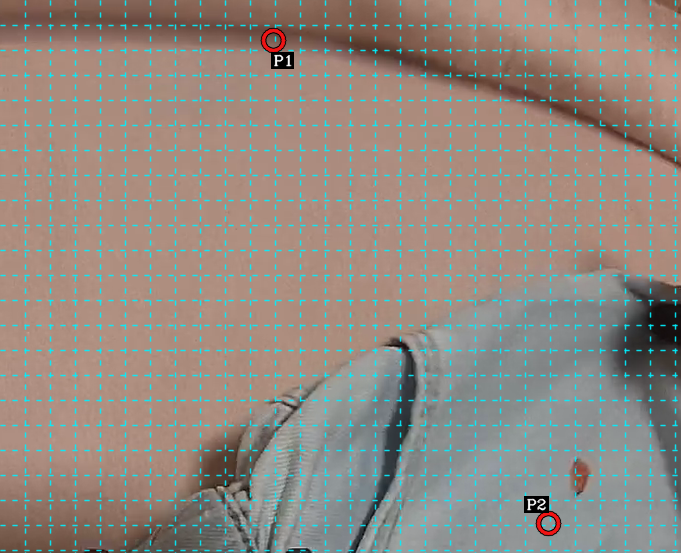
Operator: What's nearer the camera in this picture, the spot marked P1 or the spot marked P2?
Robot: spot marked P2
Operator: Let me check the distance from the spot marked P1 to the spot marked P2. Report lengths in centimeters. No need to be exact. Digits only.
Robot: 27
